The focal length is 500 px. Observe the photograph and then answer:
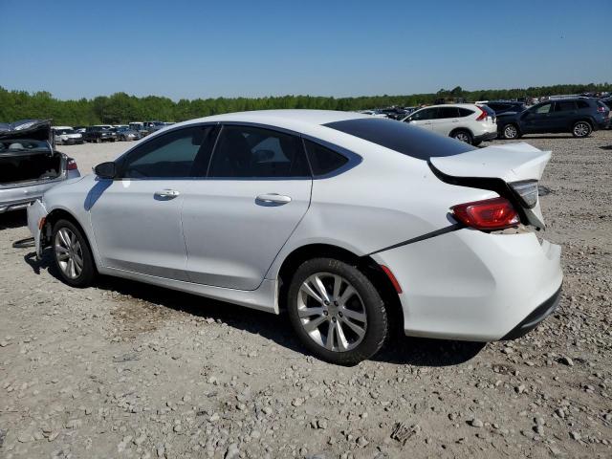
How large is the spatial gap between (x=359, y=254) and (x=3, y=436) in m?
2.16

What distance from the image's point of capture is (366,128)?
11.4 ft

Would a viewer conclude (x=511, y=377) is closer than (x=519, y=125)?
Yes

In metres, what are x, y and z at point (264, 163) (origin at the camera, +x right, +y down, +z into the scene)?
(-0.29, -0.46, 3.47)

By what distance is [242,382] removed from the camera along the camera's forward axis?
3111mm

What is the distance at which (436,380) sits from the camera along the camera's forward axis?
304cm

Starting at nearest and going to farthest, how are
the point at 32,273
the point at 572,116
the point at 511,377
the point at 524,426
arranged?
the point at 524,426, the point at 511,377, the point at 32,273, the point at 572,116

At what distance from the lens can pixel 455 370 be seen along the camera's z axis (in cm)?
312

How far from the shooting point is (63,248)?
489cm

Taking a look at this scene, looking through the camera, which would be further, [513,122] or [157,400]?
[513,122]

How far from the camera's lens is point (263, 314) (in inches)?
163

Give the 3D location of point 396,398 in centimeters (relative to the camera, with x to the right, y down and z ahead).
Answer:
(52, 97, 287)

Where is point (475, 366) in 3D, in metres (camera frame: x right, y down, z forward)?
(1.07, 0.86, 3.15)

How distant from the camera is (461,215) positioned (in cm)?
267

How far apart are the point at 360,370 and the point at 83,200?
2.94 meters

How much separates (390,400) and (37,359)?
2442mm

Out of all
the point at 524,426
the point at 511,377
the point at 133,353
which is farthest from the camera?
the point at 133,353

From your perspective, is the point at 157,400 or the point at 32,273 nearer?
the point at 157,400

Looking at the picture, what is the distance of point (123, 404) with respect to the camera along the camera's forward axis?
115 inches

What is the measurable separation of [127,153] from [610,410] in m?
3.87

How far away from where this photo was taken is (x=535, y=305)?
2781 mm

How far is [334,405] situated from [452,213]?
4.12ft

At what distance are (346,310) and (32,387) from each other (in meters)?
2.02
